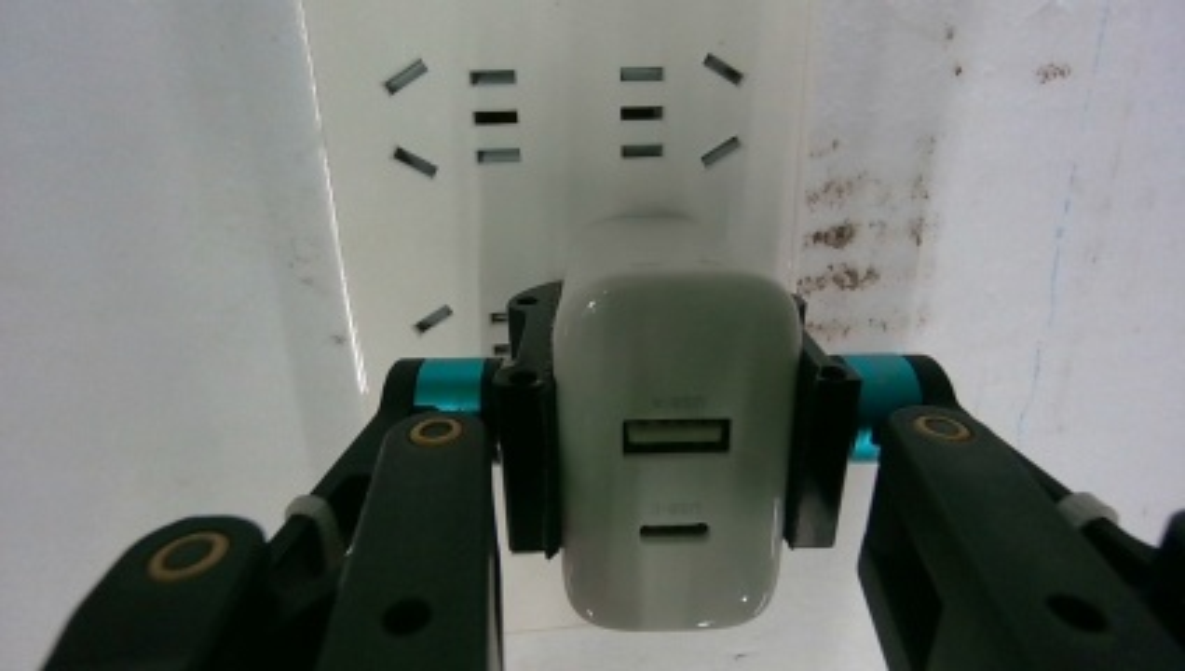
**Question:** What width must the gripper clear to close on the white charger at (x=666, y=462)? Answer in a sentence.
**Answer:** From the image, the width of the white charger at (x=666, y=462) is estimated at 3.1 cm.

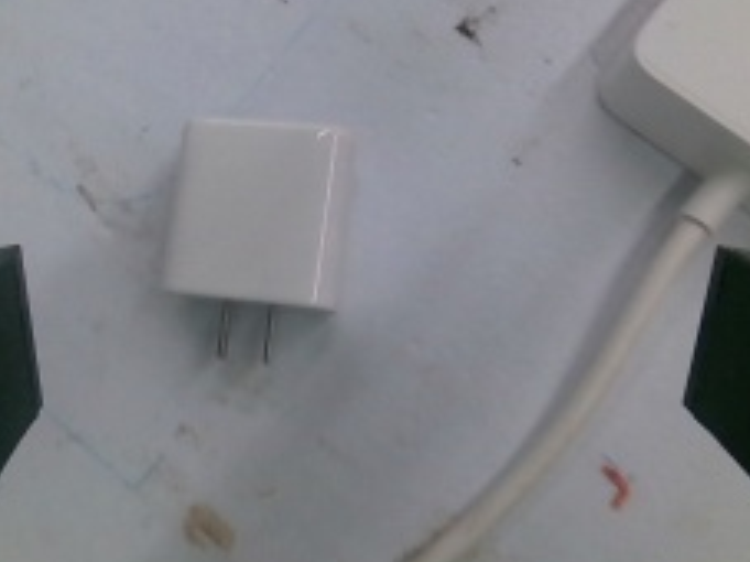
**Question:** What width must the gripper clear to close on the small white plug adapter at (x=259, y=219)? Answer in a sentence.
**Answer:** From the image, the width of the small white plug adapter at (x=259, y=219) is estimated at 4.5 cm.

